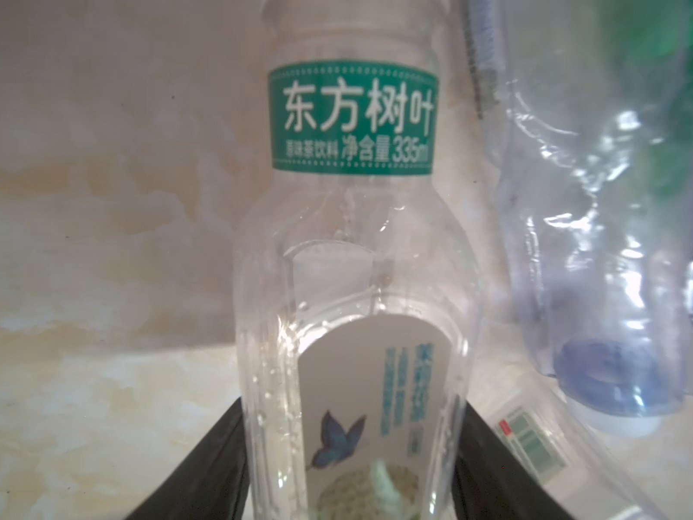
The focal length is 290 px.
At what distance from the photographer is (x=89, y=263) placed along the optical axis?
9.8 cm

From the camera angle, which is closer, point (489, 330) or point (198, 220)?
point (198, 220)

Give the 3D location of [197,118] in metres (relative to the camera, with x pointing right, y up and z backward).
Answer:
(-0.048, 0.042, -0.091)

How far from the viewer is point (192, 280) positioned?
10.6 cm

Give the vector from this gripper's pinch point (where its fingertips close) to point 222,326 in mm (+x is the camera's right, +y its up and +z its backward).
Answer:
(-48, 23, -18)

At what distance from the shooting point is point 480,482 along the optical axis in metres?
0.07

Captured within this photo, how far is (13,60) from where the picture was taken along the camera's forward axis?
0.08 meters

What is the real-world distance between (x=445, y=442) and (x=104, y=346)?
4.66 inches

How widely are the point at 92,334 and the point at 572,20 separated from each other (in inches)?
7.88

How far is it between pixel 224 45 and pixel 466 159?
0.297ft

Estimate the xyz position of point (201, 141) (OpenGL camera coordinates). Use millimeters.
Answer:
(-47, 36, -93)

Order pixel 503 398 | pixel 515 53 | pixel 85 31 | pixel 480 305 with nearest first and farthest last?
1. pixel 85 31
2. pixel 515 53
3. pixel 480 305
4. pixel 503 398

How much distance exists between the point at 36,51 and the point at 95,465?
139mm

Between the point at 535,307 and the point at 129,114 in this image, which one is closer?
the point at 129,114

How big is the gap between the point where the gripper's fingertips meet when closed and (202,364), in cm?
6.1

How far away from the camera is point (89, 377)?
10.9 centimetres

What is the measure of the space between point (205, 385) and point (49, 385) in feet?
0.17

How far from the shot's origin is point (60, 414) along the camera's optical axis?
11.1cm

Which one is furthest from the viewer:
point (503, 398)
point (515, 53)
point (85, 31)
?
point (503, 398)

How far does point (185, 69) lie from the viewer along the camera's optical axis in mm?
87

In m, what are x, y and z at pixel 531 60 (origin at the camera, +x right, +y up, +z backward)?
(0.067, 0.067, -0.102)

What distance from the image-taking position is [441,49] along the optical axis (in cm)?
9.7

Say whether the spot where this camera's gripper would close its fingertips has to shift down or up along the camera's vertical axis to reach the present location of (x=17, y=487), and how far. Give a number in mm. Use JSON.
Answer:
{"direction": "down", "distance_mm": 35}

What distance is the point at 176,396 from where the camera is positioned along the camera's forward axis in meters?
0.12

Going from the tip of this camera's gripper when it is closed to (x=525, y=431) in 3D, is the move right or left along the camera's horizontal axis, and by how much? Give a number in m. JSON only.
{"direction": "right", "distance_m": 0.075}
